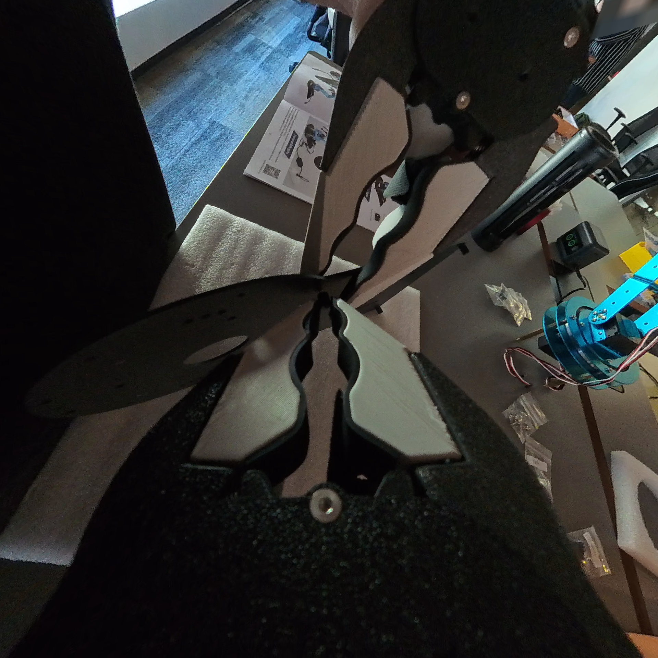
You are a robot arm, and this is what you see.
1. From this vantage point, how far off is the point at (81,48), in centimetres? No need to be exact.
11 centimetres.
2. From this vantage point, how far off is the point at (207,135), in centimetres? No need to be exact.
188 centimetres.
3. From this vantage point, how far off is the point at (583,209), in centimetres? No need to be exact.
169 centimetres.
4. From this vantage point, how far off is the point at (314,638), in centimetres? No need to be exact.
4 centimetres.
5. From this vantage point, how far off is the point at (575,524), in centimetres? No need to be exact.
31 centimetres.
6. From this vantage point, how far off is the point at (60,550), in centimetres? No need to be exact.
16 centimetres.
